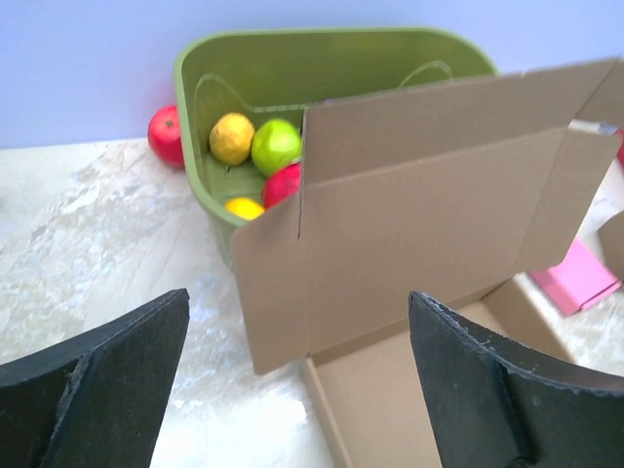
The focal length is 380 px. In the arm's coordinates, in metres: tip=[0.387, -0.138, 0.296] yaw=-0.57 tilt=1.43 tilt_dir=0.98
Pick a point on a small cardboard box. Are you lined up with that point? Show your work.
Small cardboard box: pixel (445, 189)
Spot straight below the gripper: (275, 415)
Offset right in the picture ≈ 0.122 m
Offset up in the picture ≈ 0.136 m
Picture right, in the arm's axes = (cos(yaw), sin(yaw)) = (cos(-0.57), sin(-0.57)) = (0.842, -0.540)
Picture up, in the arm's axes = (-sin(yaw), cos(yaw)) = (0.540, 0.842)
Move = offset right · picture right + offset up · picture up = 0.122 · (0.842, -0.540) + 0.136 · (0.540, 0.842) = (0.176, 0.049) m
New position = tip + move = (0.387, -0.138) + (0.176, 0.049) = (0.563, -0.089) m
Distance to move = √(0.176² + 0.049²) = 0.183 m
Lined up (within 0.02 m)? 0.183 ≥ 0.02, so no
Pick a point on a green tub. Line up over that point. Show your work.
Green tub: pixel (263, 75)
Spot straight below the gripper: (275, 415)
Offset right in the picture ≈ -0.039 m
Offset up in the picture ≈ 0.374 m
Picture right, in the arm's axes = (cos(yaw), sin(yaw)) = (cos(-0.57), sin(-0.57)) = (0.842, -0.540)
Picture up, in the arm's axes = (-sin(yaw), cos(yaw)) = (0.540, 0.842)
Move = offset right · picture right + offset up · picture up = -0.039 · (0.842, -0.540) + 0.374 · (0.540, 0.842) = (0.169, 0.336) m
New position = tip + move = (0.387, -0.138) + (0.169, 0.336) = (0.556, 0.198) m
Distance to move = √(0.169² + 0.336²) = 0.376 m
Lined up to begin with (within 0.02 m)? 0.376 ≥ 0.02, so no
